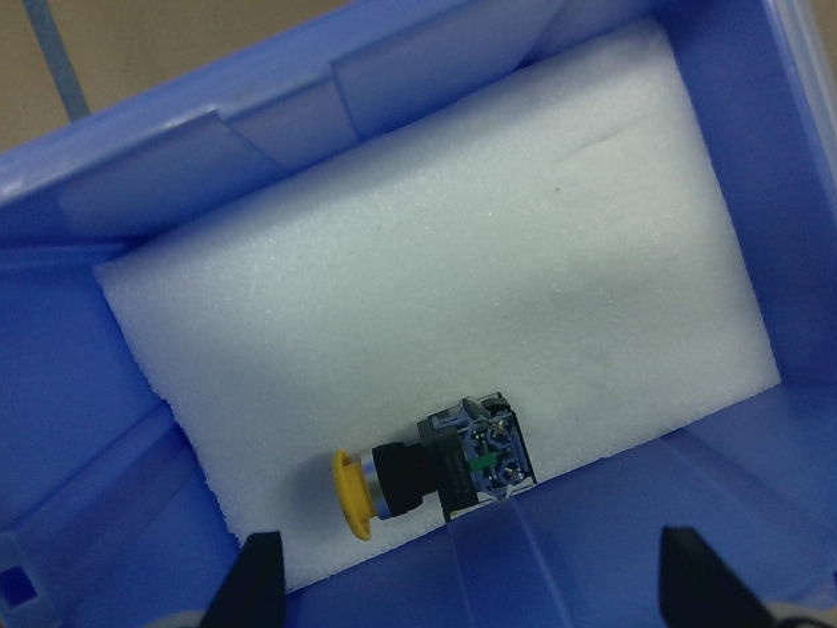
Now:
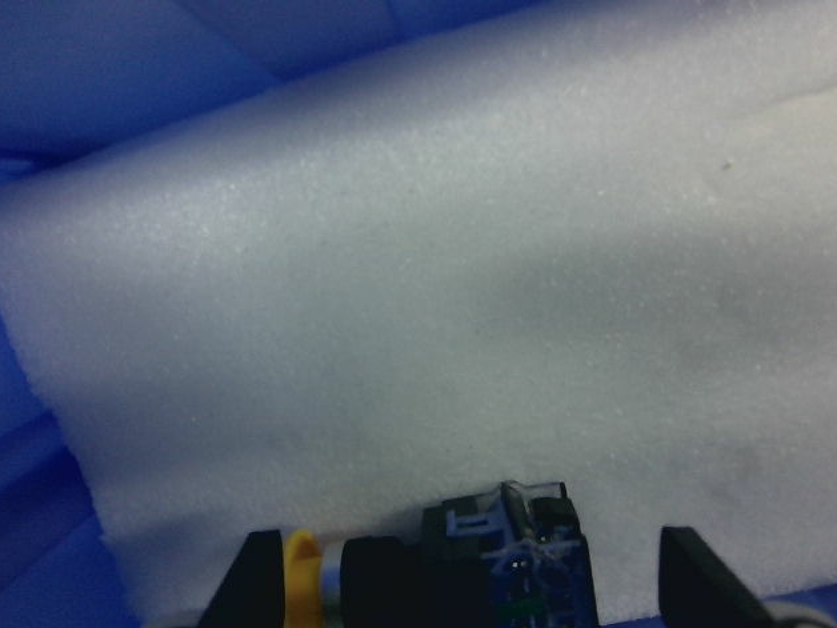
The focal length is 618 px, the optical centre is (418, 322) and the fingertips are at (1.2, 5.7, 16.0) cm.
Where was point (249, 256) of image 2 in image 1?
[286, 281]
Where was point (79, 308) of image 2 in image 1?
[179, 330]
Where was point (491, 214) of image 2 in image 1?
[428, 235]
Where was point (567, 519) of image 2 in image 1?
[503, 407]
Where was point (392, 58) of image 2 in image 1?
[355, 152]
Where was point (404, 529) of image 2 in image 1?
[406, 437]
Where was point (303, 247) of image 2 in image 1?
[318, 271]
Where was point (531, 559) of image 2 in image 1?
[485, 430]
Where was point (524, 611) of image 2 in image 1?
[486, 463]
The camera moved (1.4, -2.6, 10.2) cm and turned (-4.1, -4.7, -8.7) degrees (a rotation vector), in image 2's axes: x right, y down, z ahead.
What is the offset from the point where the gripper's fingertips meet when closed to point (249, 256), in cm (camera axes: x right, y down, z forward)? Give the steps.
Match in image 1: (286, 281)
Lens distortion: small
Corrected for the turn = (286, 281) rotated by (4.1, 4.7, 8.7) degrees = (348, 222)
Parallax in x = 348 - 249 = 99 px
Pixels from centre = 348 - 418 = -70 px
Depth = (focal length * move right - pixels from centre * move ahead) / parallax = (618 * 1.4 - (-70) * 10.2) / 99 = (865.2 - (-714)) / 99 = 1579.2 / 99 = 16.0 cm
Right of the camera = (x - centre x) * depth / focal length = (249 - 418) * 16.0 / 618 = -4.4 cm
Down from the camera = (y - centre y) * depth / focal length = (256 - 322) * 16.0 / 618 = -1.7 cm
Offset = (right, down, depth) - fingertips = (-4.4, -1.7, 16.0) - (1.2, 5.7, 16.0) = (-5.6, -7.4, 0.0) cm
Between the fingers? no
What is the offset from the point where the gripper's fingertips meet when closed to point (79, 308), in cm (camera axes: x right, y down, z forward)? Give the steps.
Match in image 1: (179, 330)
Lens distortion: small
Corrected for the turn = (179, 330) rotated by (4.1, 4.7, 8.7) degrees = (239, 255)
Parallax in x = 239 - 79 = 160 px
Pixels from centre = 239 - 418 = -179 px
Depth = (focal length * move right - pixels from centre * move ahead) / parallax = (618 * 1.4 - (-179) * 10.2) / 160 = (865.2 - (-1825.8)) / 160 = 2691 / 160 = 16.8 cm
Right of the camera = (x - centre x) * depth / focal length = (79 - 418) * 16.8 / 618 = -9.2 cm
Down from the camera = (y - centre y) * depth / focal length = (308 - 322) * 16.8 / 618 = -0.4 cm
Offset = (right, down, depth) - fingertips = (-9.2, -0.4, 16.8) - (1.2, 5.7, 16.0) = (-10.4, -6.1, 0.8) cm
Between the fingers? no
